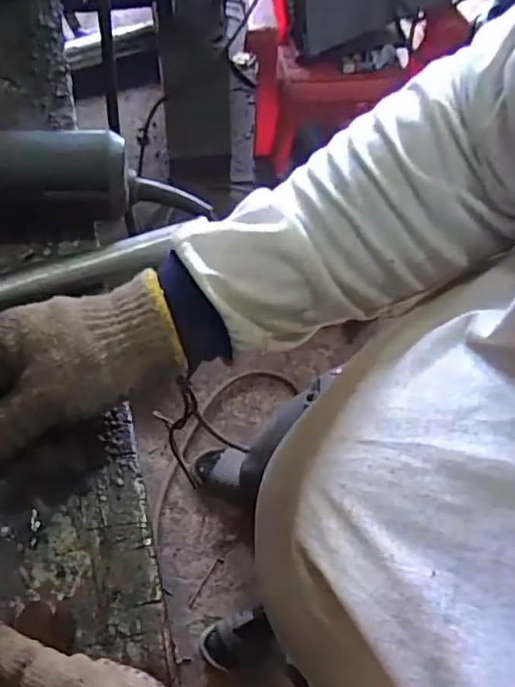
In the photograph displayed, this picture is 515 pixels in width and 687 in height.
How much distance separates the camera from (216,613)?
1146 millimetres

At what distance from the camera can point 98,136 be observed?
1.388ft

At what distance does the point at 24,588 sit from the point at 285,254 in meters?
0.25

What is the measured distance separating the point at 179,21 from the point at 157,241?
1146 mm

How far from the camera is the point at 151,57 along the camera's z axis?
172.0 centimetres

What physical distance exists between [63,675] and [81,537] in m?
0.12

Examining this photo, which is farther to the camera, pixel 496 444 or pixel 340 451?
pixel 340 451

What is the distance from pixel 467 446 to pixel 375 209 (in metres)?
0.14

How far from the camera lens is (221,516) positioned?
1.24 m

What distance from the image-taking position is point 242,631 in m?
1.13

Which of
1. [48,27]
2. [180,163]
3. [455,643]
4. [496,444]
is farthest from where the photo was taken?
[180,163]

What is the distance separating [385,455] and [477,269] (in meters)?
0.15

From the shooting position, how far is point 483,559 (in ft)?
0.77

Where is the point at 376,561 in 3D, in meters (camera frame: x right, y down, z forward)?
(0.051, 0.097, 0.258)

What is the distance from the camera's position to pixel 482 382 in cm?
27.1

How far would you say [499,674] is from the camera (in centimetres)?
21.0

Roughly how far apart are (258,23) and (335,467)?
1309mm

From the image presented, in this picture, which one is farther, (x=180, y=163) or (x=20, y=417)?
(x=180, y=163)

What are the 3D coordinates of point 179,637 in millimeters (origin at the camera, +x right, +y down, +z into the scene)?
(-160, 604, 1117)

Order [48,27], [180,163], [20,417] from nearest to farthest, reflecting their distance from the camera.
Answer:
[20,417], [48,27], [180,163]

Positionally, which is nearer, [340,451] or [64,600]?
[340,451]

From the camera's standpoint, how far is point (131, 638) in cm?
32.8

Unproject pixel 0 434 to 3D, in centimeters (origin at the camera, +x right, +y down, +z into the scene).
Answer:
(-13.8, 4.9, 29.4)
